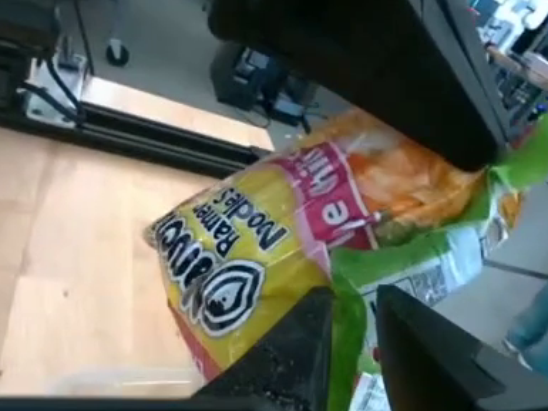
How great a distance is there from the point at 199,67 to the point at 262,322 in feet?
10.194

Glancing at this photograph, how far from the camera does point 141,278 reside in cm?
44.8

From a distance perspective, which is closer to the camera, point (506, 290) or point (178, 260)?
point (178, 260)

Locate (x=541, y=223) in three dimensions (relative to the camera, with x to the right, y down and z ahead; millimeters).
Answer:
(2264, 155, 3735)

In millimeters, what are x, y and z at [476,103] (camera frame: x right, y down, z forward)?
(47, -24, 105)

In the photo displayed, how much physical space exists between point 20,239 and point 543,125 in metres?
0.430

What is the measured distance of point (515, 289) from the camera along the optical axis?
8.782 ft

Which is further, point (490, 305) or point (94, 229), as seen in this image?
point (490, 305)

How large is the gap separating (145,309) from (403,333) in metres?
0.375

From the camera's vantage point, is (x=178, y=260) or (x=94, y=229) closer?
(x=178, y=260)

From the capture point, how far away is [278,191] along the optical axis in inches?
4.94

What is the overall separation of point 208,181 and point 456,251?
1.745 ft

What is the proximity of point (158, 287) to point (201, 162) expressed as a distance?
219mm

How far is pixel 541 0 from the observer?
285.3cm

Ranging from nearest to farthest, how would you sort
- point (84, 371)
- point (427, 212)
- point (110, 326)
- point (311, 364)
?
point (311, 364) < point (427, 212) < point (84, 371) < point (110, 326)

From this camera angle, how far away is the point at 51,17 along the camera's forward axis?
1.637 feet

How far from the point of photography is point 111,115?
0.602 m

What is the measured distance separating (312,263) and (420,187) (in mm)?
33

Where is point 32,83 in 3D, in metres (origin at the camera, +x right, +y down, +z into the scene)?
(-0.269, -0.136, 0.537)

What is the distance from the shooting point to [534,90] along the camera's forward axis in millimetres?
3406

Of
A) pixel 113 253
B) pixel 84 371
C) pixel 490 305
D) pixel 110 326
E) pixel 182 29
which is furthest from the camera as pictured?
pixel 182 29

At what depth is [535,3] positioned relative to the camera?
2864 mm

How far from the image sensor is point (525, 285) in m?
2.795
